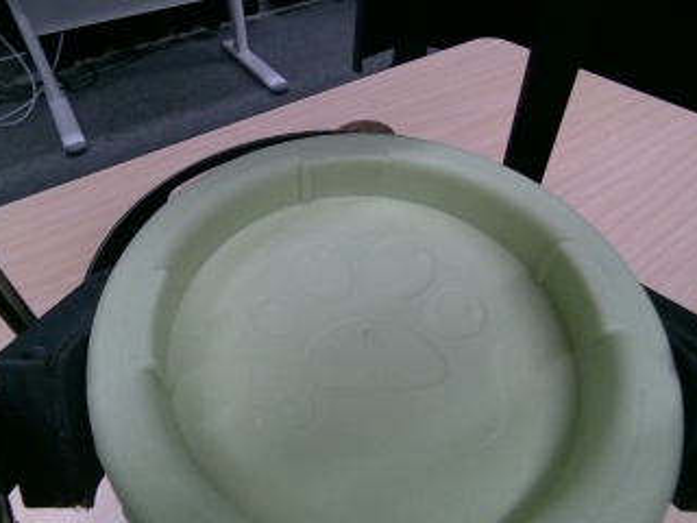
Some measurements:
1. I need to know which is nearer the camera, the pale green round dish at (375, 349) or the point at (188, 64).
the pale green round dish at (375, 349)
2. Depth estimate for the point at (515, 419), please. Roughly is fine.
roughly 69 mm
3. Is the point at (123, 356) in excess of 100 mm from the lens?
no
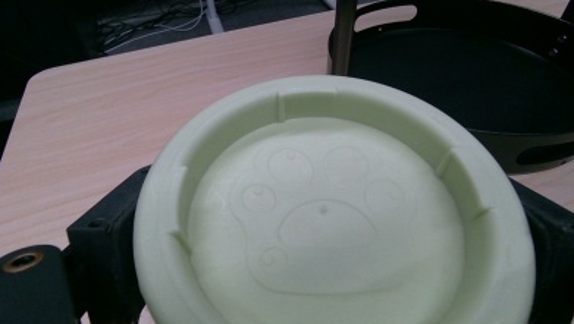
4. I need to know which is nearer the camera, the point at (149, 200) or the point at (552, 116).
the point at (149, 200)
5. Depth estimate for the point at (218, 78), please. Roughly is fine.
roughly 349 mm
6. Is the pale green round bowl at (328, 222) in excess of 34 mm from the lens?
yes
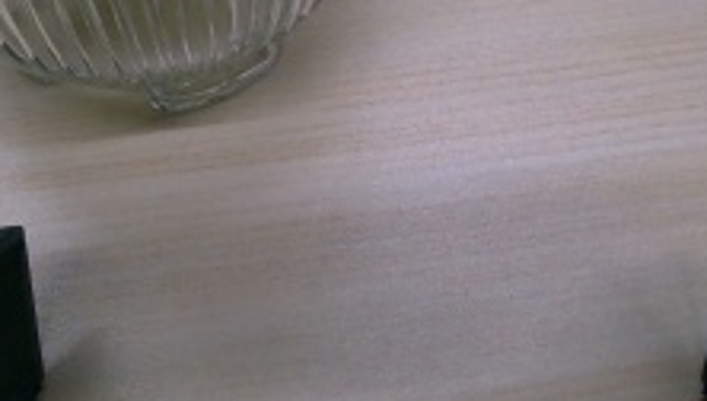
7. Depth estimate for the tabletop at (523, 154), please. Roughly is fine.
roughly 115 mm
8. Is the point at (622, 221) in excess of 80 mm from the lens?
yes
